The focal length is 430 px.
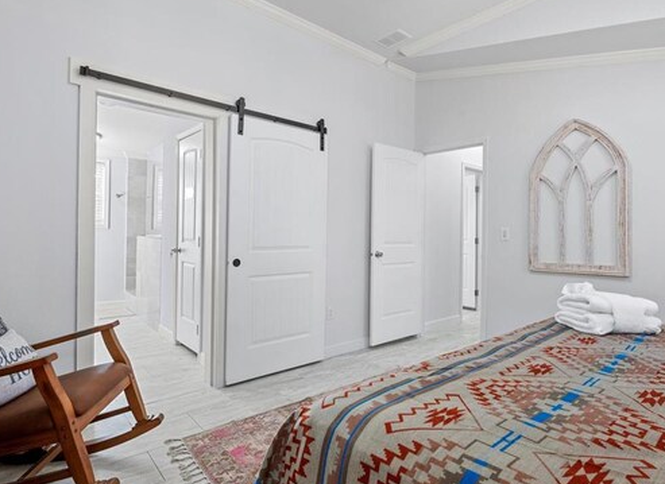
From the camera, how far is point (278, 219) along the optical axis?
3404mm

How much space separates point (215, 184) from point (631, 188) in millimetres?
3164

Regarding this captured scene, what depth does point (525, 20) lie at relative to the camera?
316cm

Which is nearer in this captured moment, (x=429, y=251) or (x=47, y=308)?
(x=47, y=308)

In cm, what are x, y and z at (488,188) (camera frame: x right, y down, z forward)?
(149, -51, 398)

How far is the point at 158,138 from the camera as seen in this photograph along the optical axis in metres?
5.82

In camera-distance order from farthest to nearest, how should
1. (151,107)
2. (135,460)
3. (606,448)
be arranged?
(151,107), (135,460), (606,448)

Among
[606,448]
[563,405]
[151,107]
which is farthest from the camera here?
[151,107]

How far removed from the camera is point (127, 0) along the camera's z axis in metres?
2.65

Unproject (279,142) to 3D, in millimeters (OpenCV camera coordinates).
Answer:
(-409, -790, 3396)

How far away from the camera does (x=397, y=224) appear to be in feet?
14.0

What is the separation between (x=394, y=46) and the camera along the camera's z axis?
3879 mm

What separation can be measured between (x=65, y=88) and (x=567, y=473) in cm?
284

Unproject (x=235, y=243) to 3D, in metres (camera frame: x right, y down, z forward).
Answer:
(-0.70, 0.01, 3.16)

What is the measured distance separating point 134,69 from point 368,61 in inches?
87.4

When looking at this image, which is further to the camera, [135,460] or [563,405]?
[135,460]

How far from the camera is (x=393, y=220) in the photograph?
13.9ft

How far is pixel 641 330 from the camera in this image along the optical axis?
185cm

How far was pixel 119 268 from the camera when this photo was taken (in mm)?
6784

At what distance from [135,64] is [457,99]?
114 inches

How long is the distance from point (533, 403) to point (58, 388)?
1675 millimetres

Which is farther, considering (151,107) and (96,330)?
(151,107)

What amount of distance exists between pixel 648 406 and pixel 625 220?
8.90ft
